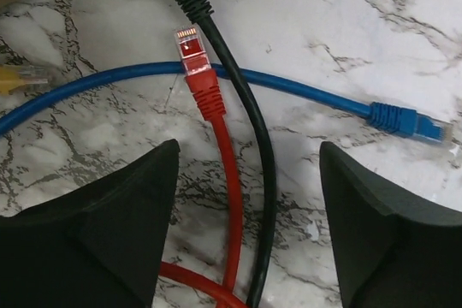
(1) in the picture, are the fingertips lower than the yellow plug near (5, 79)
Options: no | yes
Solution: yes
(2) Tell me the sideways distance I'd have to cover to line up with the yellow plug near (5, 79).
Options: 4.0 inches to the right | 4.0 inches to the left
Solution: 4.0 inches to the left
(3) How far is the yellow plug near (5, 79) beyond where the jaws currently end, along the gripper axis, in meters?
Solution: 0.017 meters.
